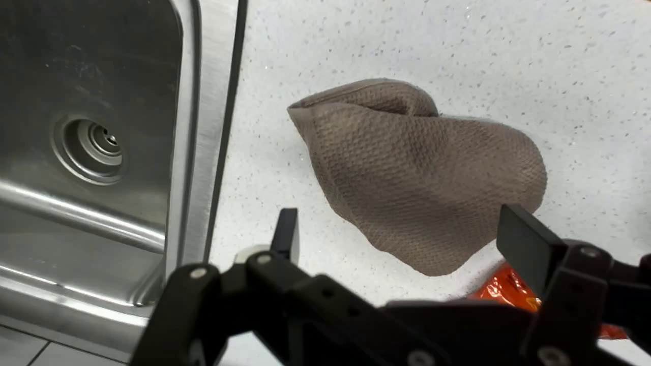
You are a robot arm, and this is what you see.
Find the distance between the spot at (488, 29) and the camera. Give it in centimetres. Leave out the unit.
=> 26.3
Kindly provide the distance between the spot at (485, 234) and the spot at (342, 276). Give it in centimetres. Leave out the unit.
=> 18.0
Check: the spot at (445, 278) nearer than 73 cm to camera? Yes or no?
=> yes
